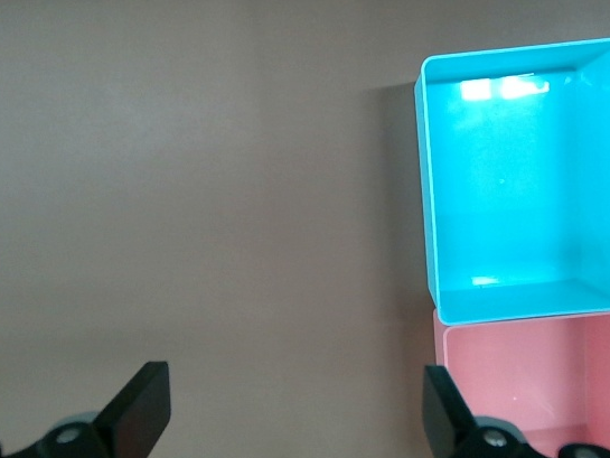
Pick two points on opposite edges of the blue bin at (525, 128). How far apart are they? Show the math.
Physical span ≈ 32.4 cm
Opposite edges: (522, 47), (541, 316)
Apparent span = √((541 − 522)² + (316 − 47)²) = 270 px
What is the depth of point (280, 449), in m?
0.655
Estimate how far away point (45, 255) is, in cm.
62.5
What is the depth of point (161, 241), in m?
0.620
